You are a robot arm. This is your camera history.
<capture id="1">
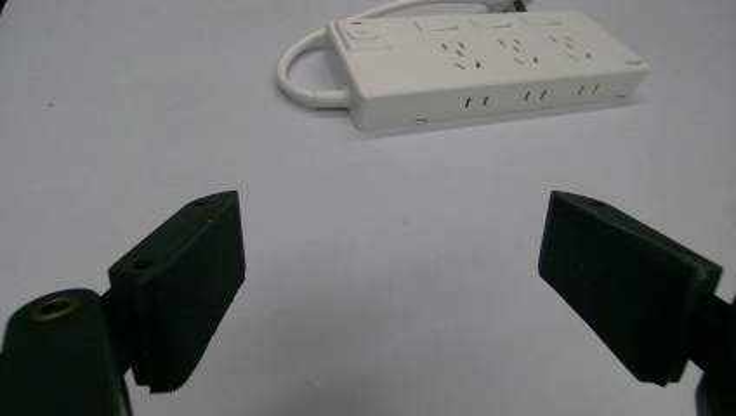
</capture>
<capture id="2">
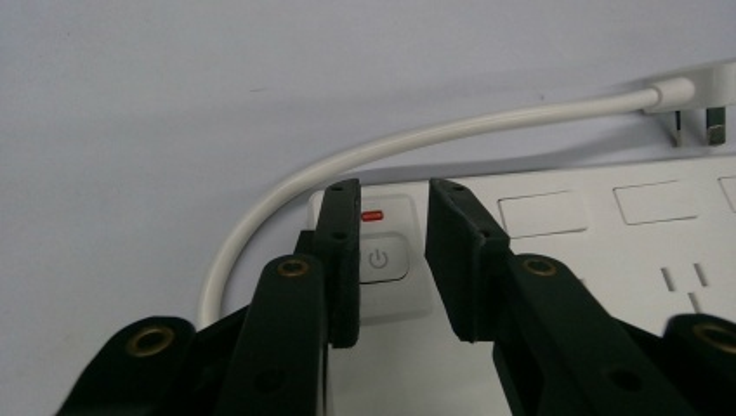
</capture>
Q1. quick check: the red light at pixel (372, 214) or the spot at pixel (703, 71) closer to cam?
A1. the red light at pixel (372, 214)

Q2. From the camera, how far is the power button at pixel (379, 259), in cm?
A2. 11 cm

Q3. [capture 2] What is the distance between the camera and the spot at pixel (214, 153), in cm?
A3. 15 cm

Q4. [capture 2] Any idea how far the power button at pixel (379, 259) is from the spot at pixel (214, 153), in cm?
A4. 8 cm

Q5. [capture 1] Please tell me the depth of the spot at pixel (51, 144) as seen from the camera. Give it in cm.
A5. 19 cm

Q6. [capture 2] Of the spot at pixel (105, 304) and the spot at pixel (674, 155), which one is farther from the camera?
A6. the spot at pixel (674, 155)

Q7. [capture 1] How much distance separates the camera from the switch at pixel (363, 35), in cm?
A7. 24 cm

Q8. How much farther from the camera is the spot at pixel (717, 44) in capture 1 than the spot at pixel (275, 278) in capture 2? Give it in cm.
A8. 29 cm

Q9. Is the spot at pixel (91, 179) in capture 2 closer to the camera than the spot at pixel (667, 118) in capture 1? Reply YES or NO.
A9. YES

